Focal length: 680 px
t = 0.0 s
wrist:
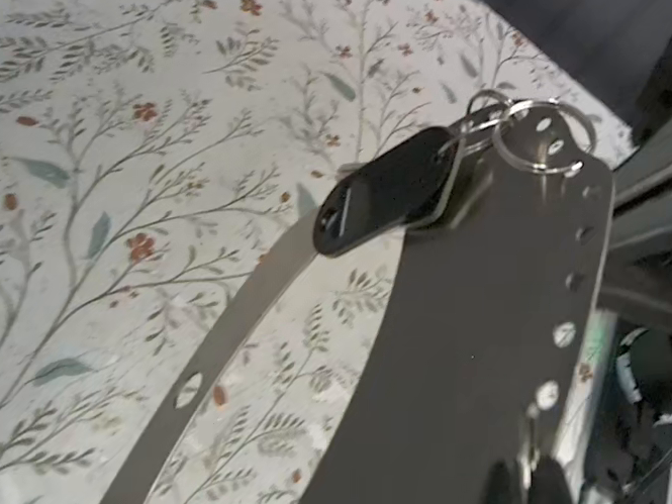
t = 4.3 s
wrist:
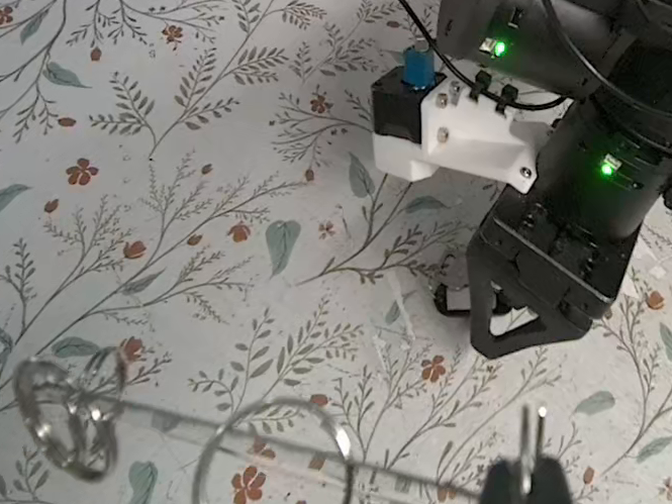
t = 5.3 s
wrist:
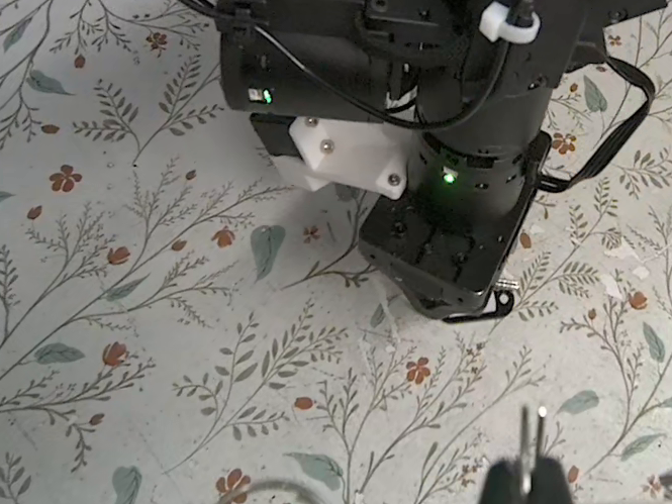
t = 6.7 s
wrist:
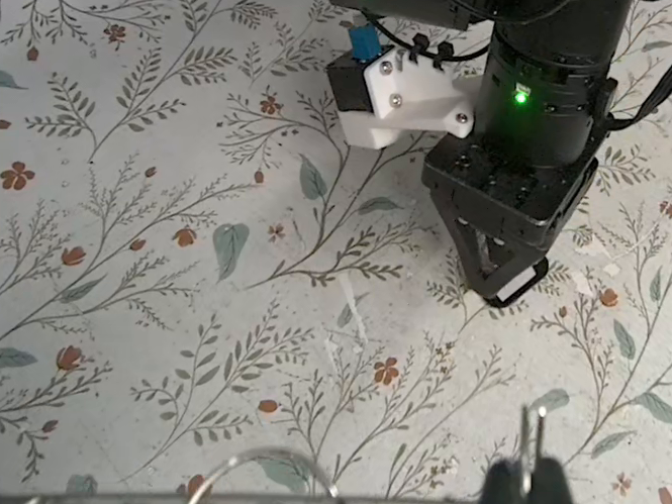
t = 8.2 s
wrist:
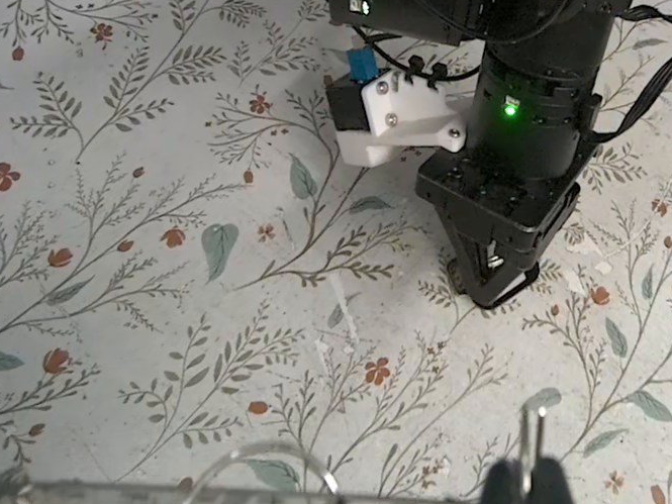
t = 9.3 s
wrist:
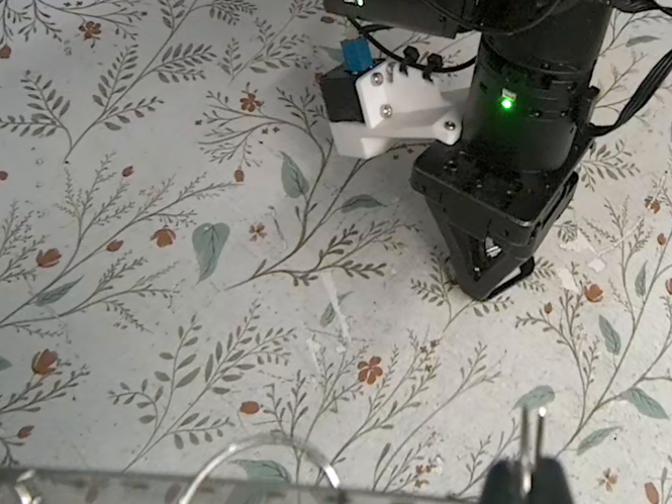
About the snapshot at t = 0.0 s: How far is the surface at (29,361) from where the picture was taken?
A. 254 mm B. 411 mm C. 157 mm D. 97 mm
B.
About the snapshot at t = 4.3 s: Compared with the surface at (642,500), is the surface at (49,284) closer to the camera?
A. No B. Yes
A.
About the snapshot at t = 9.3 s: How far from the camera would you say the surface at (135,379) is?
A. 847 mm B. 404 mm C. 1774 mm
B.
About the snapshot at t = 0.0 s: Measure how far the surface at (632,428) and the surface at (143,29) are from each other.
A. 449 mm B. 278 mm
A.
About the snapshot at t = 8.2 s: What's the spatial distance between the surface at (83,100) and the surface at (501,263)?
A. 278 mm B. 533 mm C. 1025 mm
A.
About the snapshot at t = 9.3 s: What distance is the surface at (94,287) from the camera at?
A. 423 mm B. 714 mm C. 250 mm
A.
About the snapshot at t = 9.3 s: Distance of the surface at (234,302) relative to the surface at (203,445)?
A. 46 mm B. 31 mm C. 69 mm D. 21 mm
C.
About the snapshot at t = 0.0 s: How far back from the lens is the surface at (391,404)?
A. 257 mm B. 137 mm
B.
